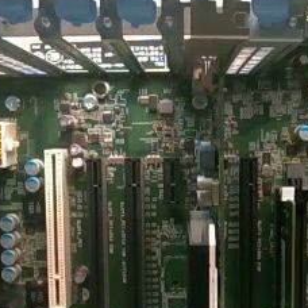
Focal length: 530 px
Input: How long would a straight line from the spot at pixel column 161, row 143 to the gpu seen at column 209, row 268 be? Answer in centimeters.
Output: 9.4cm
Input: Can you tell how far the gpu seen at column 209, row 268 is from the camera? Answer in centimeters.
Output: 21.3cm
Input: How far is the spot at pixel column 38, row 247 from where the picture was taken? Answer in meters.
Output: 0.294m
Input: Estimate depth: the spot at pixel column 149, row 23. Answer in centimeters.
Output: 17.4cm
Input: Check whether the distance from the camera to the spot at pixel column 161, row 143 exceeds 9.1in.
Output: Yes
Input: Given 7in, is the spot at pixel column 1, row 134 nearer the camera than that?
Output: No
